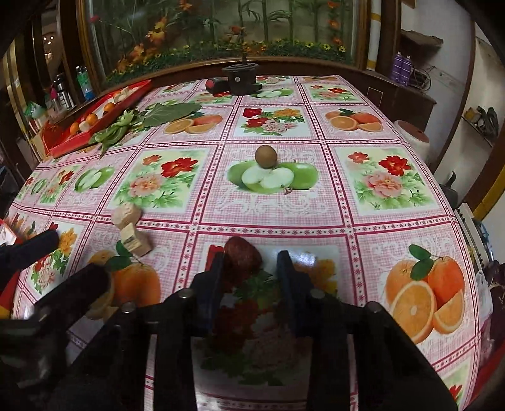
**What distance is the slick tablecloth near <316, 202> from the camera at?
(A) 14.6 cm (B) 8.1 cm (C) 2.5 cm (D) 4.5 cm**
(A) 14.6 cm

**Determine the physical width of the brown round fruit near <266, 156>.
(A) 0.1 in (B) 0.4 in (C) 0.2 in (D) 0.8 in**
(D) 0.8 in

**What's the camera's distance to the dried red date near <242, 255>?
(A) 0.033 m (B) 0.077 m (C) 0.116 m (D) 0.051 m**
(C) 0.116 m

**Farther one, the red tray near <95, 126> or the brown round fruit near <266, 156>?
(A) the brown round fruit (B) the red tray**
(B) the red tray

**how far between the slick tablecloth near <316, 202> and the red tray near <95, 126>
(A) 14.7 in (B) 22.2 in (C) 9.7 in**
(A) 14.7 in

